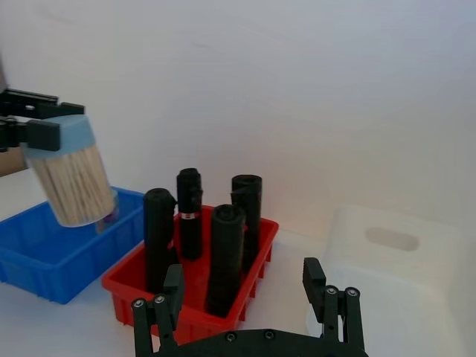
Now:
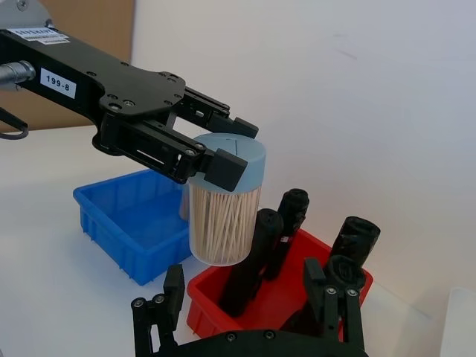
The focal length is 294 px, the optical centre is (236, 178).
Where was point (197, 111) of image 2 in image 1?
[26, 106]
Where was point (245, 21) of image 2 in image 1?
[109, 40]
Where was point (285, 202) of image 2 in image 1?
[180, 183]
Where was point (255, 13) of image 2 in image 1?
[115, 31]
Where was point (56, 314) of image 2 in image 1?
out of view
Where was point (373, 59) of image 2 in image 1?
[222, 44]
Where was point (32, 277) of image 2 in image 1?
out of view
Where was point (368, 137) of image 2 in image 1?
[242, 110]
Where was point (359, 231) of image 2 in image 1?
[245, 184]
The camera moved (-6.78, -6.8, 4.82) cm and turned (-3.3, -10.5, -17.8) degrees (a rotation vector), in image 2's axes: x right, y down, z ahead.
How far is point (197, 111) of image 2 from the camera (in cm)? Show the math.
Same point in image 1: (26, 106)
Lens distortion: small
Corrected for the turn = (26, 106) rotated by (3.3, 10.5, 17.8) degrees = (125, 47)
Parallax in x = 125 - 197 = -72 px
Pixels from centre = 125 - 236 = -111 px
Depth = (focal length * move right - pixels from centre * move ahead) / parallax = (294 * (-6.78) - (-111) * 4.82) / (-72) = (-1993.32 - (-535.02)) / (-72) = -1458.3 / (-72) = 20.3 cm
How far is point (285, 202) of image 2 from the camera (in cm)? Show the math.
Same point in image 1: (180, 183)
Lens distortion: small
Corrected for the turn = (180, 183) rotated by (3.3, 10.5, 17.8) degrees = (237, 157)
Parallax in x = 237 - 285 = -48 px
Pixels from centre = 237 - 236 = 1 px
Depth = (focal length * move right - pixels from centre * move ahead) / parallax = (294 * (-6.78) - 1 * 4.82) / (-48) = (-1993.32 - 4.82) / (-48) = -1998.14 / (-48) = 41.6 cm
